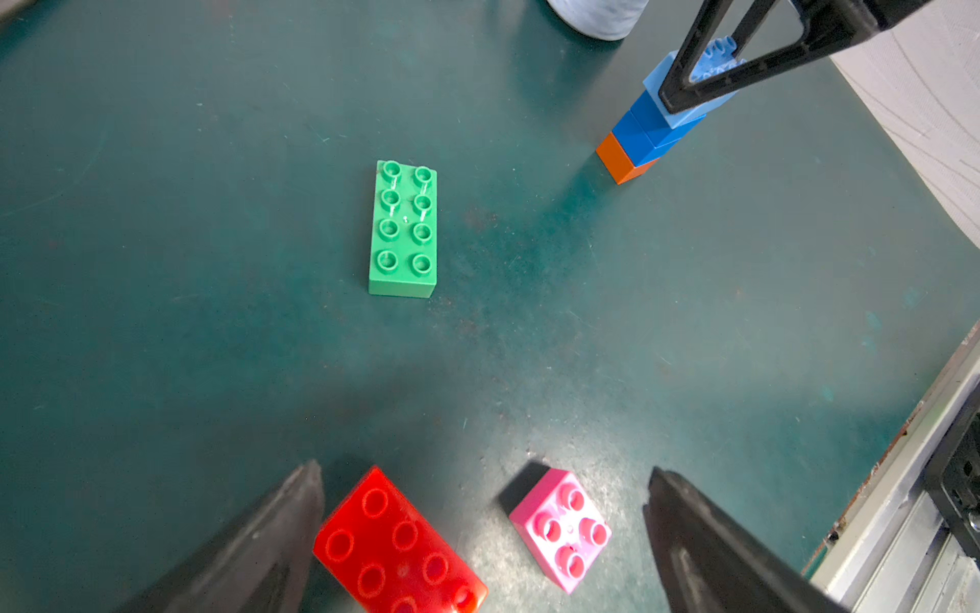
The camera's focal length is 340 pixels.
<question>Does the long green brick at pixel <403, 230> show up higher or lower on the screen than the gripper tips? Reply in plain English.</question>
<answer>In the camera image, the long green brick at pixel <403, 230> appears higher than the gripper tips.</answer>
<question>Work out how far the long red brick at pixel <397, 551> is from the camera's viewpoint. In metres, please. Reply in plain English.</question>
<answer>Relative to the camera, the long red brick at pixel <397, 551> sits at a depth of 0.125 meters.</answer>
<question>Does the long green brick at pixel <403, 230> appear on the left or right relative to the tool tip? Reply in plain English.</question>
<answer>Compared with the jaws, the long green brick at pixel <403, 230> is off to the left.</answer>
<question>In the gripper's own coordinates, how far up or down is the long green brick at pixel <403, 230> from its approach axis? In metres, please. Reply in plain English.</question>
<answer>In the tool frame, the vertical correction needed to align with the long green brick at pixel <403, 230> is 0.040 meters up.</answer>
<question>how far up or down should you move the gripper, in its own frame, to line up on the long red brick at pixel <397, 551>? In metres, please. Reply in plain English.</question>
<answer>For the arm to point straight at the long red brick at pixel <397, 551>, its up/down shift in the end effector's frame is 0.046 meters down.</answer>
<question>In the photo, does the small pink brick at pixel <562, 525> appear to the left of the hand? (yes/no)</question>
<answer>No</answer>
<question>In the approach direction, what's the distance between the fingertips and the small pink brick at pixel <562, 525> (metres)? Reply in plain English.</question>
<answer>For the fingertips to be even with the small pink brick at pixel <562, 525>, the arm must advance 0.025 meters.</answer>
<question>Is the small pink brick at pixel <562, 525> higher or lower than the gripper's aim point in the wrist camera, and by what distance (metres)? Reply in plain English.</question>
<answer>In the end effector frame, the vertical misalignment between the approach axis and the small pink brick at pixel <562, 525> is 0.056 meters down.</answer>
